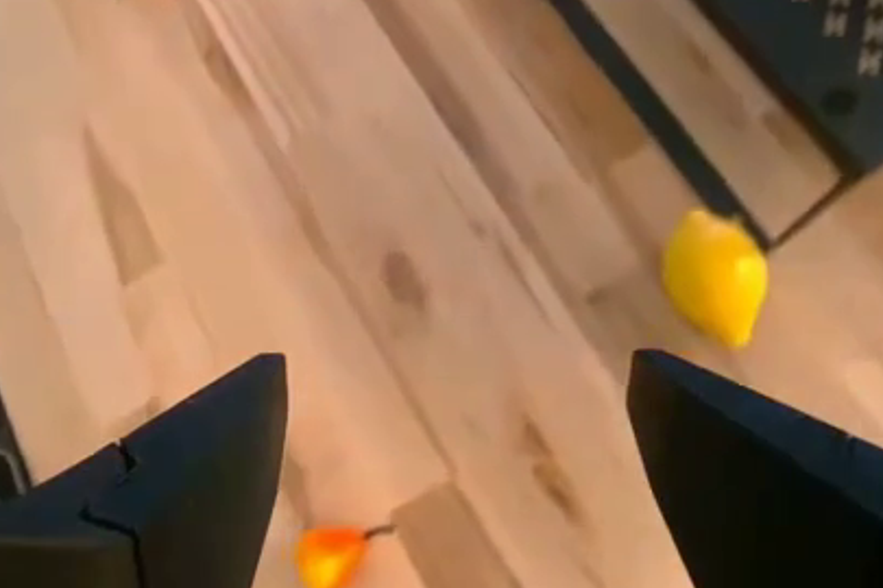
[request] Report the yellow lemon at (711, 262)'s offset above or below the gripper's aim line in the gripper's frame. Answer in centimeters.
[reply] down 5.6 centimeters
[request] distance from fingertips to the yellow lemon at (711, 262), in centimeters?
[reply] about 23.5 centimeters
